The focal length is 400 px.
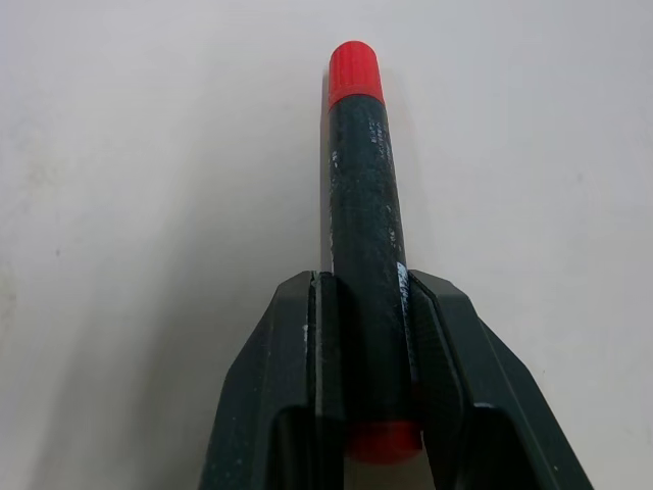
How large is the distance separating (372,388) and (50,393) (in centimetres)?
7.4

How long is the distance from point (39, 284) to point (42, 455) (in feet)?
0.134

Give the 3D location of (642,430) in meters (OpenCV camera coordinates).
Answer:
(0.072, 0.042, 0.089)

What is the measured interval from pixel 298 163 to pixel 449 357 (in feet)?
0.253

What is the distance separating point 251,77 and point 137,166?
1.94 inches

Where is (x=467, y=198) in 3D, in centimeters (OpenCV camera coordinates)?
(4.3, -1.4, 11.7)

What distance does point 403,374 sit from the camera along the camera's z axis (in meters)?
0.074

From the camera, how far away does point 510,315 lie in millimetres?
100

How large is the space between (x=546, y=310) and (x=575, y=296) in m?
0.011

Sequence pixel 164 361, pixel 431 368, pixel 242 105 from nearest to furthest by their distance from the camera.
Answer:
pixel 431 368, pixel 164 361, pixel 242 105

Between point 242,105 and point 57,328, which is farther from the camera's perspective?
point 242,105

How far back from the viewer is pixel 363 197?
0.312 feet

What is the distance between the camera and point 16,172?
115mm

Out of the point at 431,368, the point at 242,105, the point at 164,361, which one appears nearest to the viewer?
the point at 431,368

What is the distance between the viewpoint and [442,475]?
0.226ft

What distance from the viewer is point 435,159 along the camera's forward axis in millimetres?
123

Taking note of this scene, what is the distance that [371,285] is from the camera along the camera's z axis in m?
0.083

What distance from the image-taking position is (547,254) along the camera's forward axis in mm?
110

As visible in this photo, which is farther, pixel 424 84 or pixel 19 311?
pixel 424 84

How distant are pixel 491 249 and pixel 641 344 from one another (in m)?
0.043

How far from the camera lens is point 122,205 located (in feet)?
0.368

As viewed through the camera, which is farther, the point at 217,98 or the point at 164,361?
the point at 217,98

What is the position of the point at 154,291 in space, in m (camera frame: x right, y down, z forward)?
(-0.043, 0.012, 0.102)
